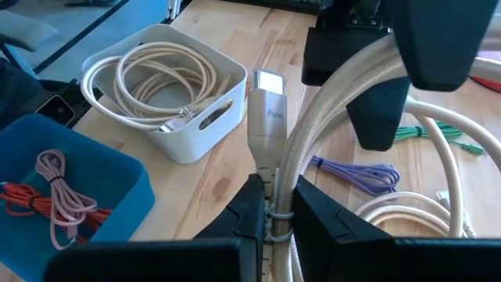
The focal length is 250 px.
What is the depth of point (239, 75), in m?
0.335
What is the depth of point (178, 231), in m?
0.287
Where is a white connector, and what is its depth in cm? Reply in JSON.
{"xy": [267, 102], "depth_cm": 9.9}
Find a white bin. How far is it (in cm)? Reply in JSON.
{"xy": [186, 143], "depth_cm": 30.6}
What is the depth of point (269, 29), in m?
0.524
